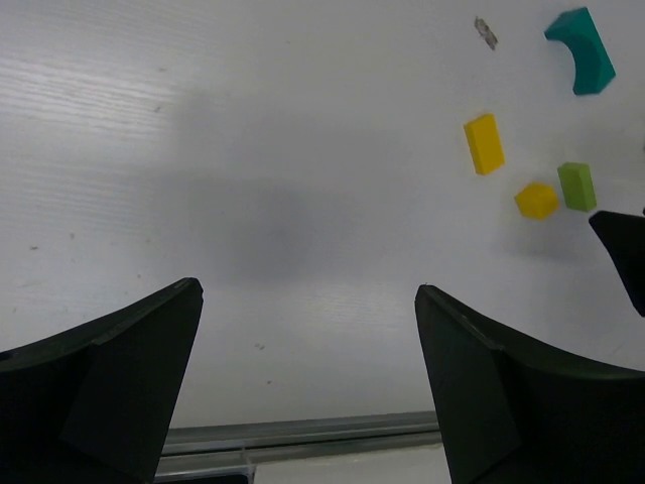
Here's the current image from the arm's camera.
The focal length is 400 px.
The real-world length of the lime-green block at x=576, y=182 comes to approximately 51 mm.
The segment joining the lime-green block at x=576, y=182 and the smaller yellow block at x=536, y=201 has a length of 56 mm.
